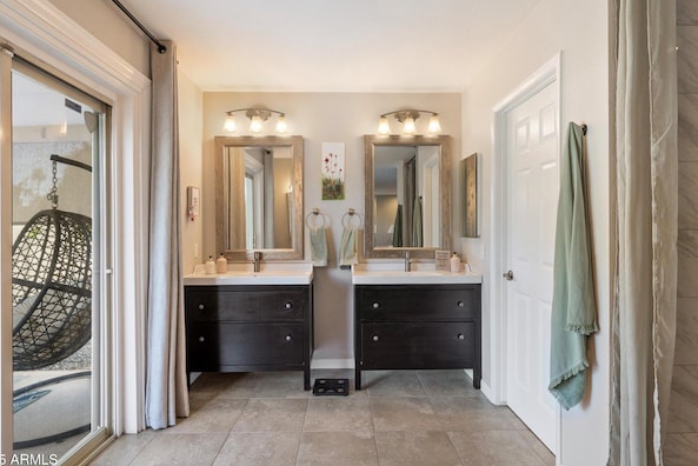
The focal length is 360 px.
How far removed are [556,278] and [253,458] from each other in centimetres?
184

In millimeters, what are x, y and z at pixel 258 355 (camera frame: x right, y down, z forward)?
(-682, 925, 2703)

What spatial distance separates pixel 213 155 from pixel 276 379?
200cm

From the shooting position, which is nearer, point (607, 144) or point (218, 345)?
point (607, 144)

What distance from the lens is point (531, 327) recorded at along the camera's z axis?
88.1 inches

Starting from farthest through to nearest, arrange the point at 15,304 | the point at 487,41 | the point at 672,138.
the point at 487,41 > the point at 15,304 > the point at 672,138

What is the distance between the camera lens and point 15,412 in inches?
61.4

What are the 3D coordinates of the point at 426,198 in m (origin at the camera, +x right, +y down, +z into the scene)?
(0.69, -0.31, 3.18)

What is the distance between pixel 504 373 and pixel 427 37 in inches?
93.0

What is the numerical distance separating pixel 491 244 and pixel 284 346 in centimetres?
171

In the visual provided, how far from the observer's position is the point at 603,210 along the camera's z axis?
148 cm

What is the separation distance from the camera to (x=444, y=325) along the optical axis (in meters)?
2.76

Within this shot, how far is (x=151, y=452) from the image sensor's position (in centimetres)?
202

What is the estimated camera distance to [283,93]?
10.5 feet

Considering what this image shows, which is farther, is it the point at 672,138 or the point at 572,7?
the point at 572,7

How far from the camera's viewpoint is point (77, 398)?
6.43ft

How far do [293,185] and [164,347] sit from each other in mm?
1617

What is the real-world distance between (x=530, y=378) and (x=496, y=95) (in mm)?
1906

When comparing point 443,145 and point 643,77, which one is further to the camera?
point 443,145

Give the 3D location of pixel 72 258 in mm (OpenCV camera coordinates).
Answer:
(-1463, 133, 1899)

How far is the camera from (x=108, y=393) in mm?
2146

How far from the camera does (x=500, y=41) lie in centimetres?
235

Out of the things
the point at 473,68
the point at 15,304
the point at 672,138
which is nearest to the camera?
the point at 672,138
